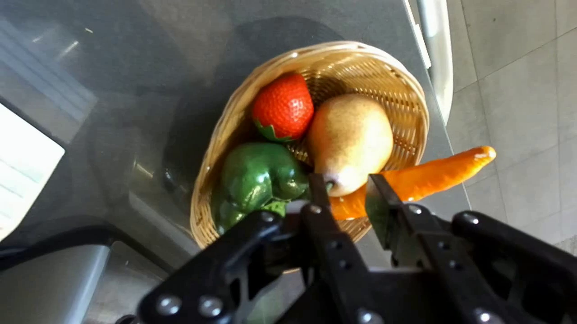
Would shifting the green pepper at 261,177 a little to the left in the picture bring it closer to the long orange vegetable at 437,173 there? No
If the strawberry at 284,108 and the long orange vegetable at 437,173 traded places, would the long orange vegetable at 437,173 end up to the right or left of the strawberry at 284,108? Left
Would a leftward swipe starting at the green pepper at 261,177, as seen by the camera, head toward the pear at 354,135? No
After mirroring the image left-to-right, which would appear higher, the green pepper at 261,177 or the strawberry at 284,108? The strawberry
Which side of the wicker basket at 404,108 would you tap to send it away from the middle of the picture, right or left? Left
